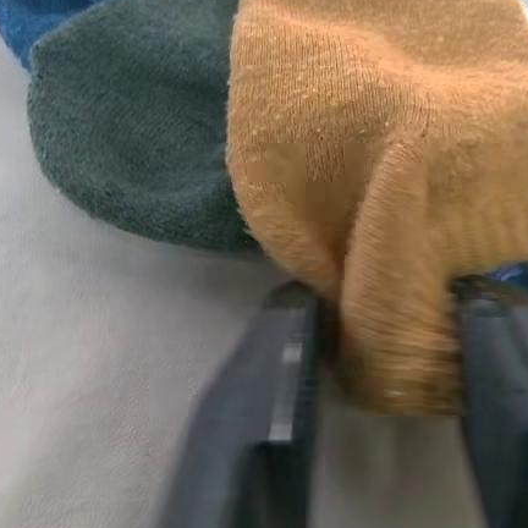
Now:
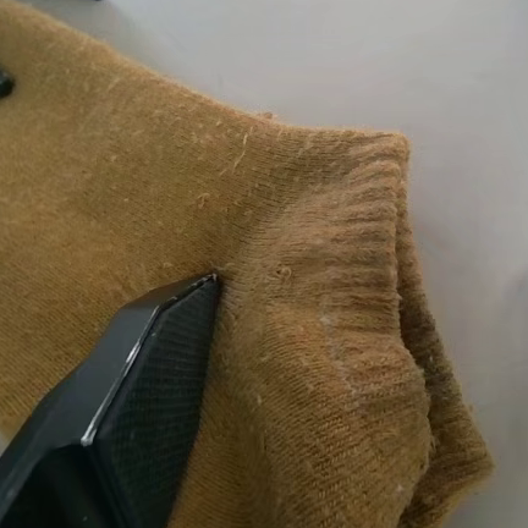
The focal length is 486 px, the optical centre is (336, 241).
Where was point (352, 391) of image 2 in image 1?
moved
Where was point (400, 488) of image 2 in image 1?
moved
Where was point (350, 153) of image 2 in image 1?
moved
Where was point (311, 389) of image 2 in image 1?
moved
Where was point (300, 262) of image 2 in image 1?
moved
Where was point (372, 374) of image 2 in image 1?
moved
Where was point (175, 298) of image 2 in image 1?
on the gripper
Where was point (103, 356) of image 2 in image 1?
on the gripper
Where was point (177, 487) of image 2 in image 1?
on the gripper
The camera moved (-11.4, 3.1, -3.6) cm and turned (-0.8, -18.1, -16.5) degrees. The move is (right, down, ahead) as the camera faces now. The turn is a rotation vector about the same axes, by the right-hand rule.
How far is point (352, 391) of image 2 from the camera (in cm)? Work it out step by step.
Same point in image 1: it moved, so can't triangulate
Depth by eye ≈ 7.4 cm
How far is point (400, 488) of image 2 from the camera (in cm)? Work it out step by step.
Same point in image 1: it moved, so can't triangulate
Depth by eye ≈ 7.1 cm
